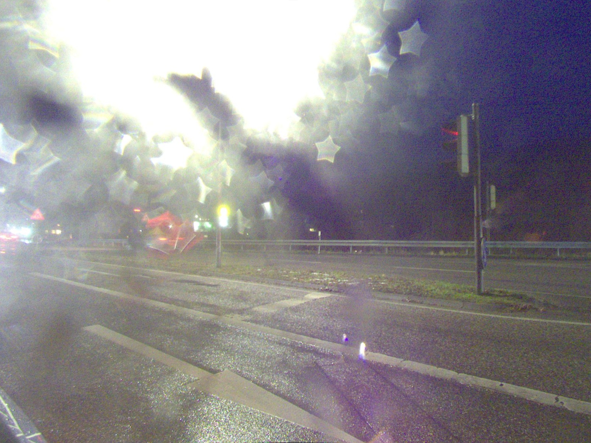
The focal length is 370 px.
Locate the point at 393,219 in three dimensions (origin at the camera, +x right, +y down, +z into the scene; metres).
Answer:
(7.24, -0.17, 27.29)

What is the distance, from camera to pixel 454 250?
67.8 feet

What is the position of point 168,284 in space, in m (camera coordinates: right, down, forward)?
(-3.30, 1.59, 9.57)

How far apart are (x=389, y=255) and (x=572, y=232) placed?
11.3 metres

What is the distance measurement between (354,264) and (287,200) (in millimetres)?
40642

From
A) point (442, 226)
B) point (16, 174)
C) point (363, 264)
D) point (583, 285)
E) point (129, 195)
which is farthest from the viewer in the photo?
point (129, 195)

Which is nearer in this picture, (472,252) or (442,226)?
(472,252)

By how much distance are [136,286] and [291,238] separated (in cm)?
1770

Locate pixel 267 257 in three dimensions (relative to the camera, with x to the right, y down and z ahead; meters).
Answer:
(-1.41, 1.81, 19.08)

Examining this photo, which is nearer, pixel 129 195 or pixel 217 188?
pixel 217 188

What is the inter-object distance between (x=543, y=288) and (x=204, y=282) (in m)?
8.14

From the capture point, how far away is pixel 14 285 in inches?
382

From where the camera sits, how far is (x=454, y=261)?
15.4m

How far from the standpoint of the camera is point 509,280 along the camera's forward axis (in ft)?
30.6

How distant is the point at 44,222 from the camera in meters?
26.1

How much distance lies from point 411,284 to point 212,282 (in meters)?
5.09

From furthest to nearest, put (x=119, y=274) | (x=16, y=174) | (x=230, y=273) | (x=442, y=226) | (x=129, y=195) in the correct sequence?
1. (x=129, y=195)
2. (x=16, y=174)
3. (x=442, y=226)
4. (x=119, y=274)
5. (x=230, y=273)

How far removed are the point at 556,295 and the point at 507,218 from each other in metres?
18.9

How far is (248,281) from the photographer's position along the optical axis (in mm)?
9866

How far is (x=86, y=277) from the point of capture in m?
11.2

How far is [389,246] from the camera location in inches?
775

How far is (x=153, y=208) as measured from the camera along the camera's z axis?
3273cm

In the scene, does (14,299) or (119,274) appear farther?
(119,274)
